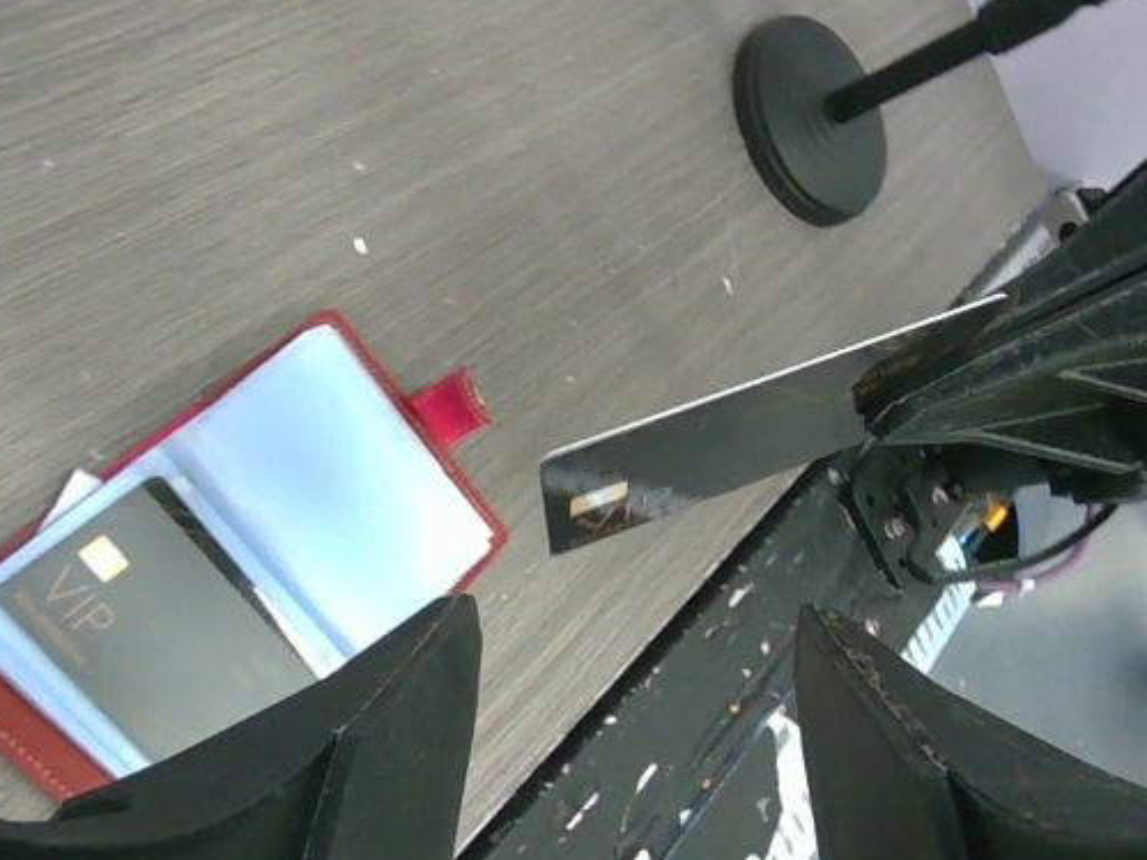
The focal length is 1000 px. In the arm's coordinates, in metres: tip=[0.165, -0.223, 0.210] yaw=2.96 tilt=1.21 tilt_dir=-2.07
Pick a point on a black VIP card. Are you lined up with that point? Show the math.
Black VIP card: pixel (139, 608)
Where the gripper would land if lowered vertically: (216, 661)
Offset right in the picture ≈ -0.023 m
Offset up in the picture ≈ 0.014 m
Picture right, in the arm's axes = (cos(yaw), sin(yaw)) = (cos(2.96), sin(2.96)) = (-0.984, 0.181)
Picture up, in the arm's axes = (-sin(yaw), cos(yaw)) = (-0.181, -0.984)
Move = offset right × picture right + offset up × picture up = -0.023 × (-0.984, 0.181) + 0.014 × (-0.181, -0.984) = (0.020, -0.018) m
New position = tip + move = (0.165, -0.223) + (0.020, -0.018) = (0.185, -0.241) m
Length of the move = √(0.020² + (-0.018)²) = 0.027 m
Lined up (within 0.02 m)? 0.027 ≥ 0.02, so no
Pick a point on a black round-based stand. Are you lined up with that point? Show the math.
Black round-based stand: pixel (817, 155)
Where the gripper would land if lowered vertically: (216, 661)
Offset right in the picture ≈ 0.266 m
Offset up in the picture ≈ 0.264 m
Picture right, in the arm's axes = (cos(yaw), sin(yaw)) = (cos(2.96), sin(2.96)) = (-0.984, 0.181)
Picture up, in the arm's axes = (-sin(yaw), cos(yaw)) = (-0.181, -0.984)
Move = offset right × picture right + offset up × picture up = 0.266 × (-0.984, 0.181) + 0.264 × (-0.181, -0.984) = (-0.310, -0.212) m
New position = tip + move = (0.165, -0.223) + (-0.310, -0.212) = (-0.145, -0.435) m
Length of the move = √((-0.310)² + (-0.212)²) = 0.376 m
Lined up (within 0.02 m)? 0.376 ≥ 0.02, so no
